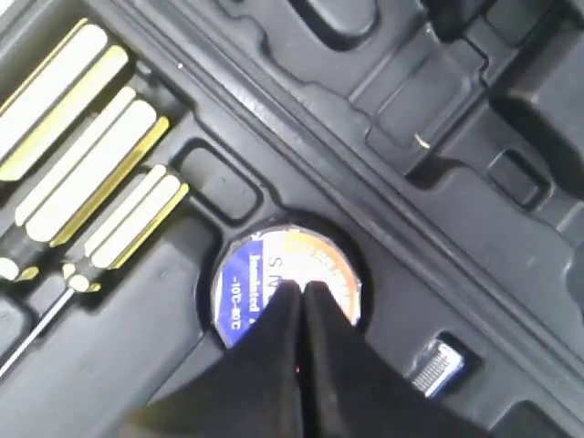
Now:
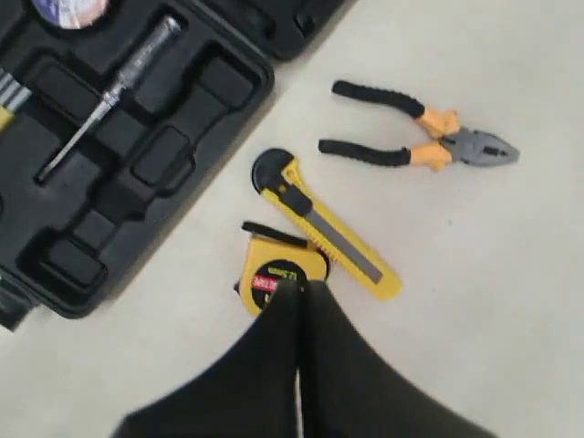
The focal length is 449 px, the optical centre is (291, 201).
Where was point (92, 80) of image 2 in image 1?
out of view
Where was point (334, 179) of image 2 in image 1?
out of view
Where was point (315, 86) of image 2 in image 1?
out of view
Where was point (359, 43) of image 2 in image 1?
out of view
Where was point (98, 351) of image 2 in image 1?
out of view
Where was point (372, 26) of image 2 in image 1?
out of view
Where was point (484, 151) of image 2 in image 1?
out of view
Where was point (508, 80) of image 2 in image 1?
out of view
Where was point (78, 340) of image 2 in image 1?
out of view
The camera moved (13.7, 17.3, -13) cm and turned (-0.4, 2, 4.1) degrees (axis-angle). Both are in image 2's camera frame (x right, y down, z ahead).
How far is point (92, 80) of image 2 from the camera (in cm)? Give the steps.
In image 1: out of view, so can't triangulate
Estimated depth ≈ 30.4 cm
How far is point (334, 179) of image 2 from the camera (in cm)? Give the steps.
In image 1: out of view, so can't triangulate
Estimated depth ≈ 33.3 cm
